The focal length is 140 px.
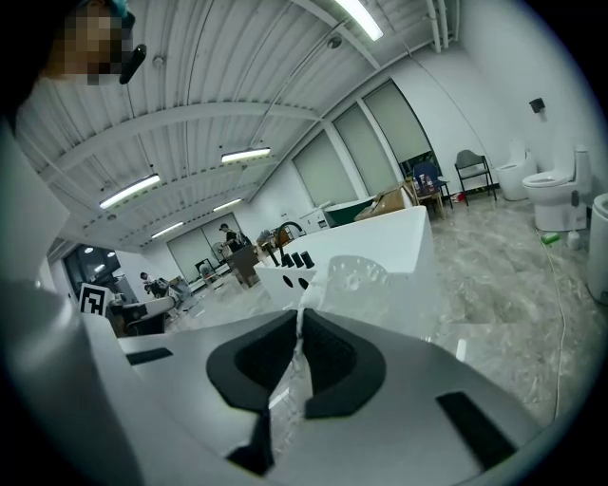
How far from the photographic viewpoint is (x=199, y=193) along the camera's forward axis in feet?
12.48

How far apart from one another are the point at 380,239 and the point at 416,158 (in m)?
2.92

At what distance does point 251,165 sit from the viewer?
12.323 feet

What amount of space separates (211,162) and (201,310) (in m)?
3.52

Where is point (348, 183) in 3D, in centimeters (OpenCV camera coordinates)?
(115.8, -147.7, 348.1)

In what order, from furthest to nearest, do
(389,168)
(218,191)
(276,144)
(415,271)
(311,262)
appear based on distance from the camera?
(218,191) → (276,144) → (389,168) → (311,262) → (415,271)

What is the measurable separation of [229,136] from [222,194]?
2931 mm

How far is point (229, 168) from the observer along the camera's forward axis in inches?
133.97

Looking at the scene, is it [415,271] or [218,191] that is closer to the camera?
[415,271]

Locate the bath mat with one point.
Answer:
(366, 278)

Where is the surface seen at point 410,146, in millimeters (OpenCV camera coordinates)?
(2136, -1874, 2155)

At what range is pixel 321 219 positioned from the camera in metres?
3.86

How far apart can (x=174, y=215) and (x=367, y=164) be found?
605.2 centimetres

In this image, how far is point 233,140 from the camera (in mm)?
2542

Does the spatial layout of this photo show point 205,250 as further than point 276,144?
Yes

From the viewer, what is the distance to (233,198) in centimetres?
512.0

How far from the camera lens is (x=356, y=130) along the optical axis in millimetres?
2699

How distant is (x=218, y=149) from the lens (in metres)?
2.56
